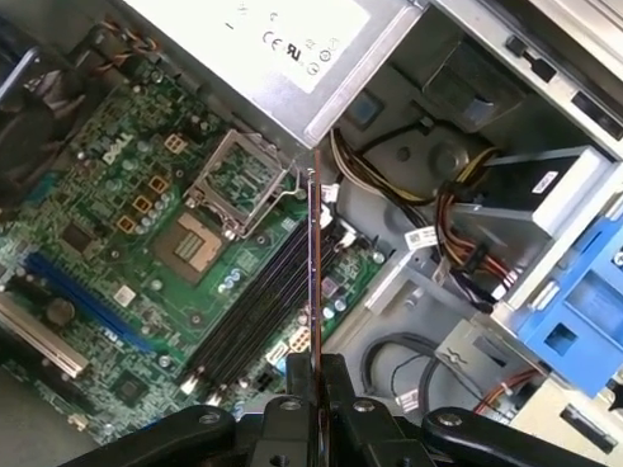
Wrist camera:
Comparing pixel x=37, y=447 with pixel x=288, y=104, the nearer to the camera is pixel x=288, y=104.
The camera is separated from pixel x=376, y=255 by 364 millimetres.
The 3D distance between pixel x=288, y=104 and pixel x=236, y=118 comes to 150 millimetres.
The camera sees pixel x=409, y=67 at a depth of 357 millimetres.
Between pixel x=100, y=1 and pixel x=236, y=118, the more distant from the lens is pixel x=236, y=118.
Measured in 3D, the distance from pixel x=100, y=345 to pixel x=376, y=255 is 211 millimetres.
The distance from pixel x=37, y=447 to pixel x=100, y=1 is 285 millimetres.
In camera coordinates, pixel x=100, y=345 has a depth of 360 millimetres.
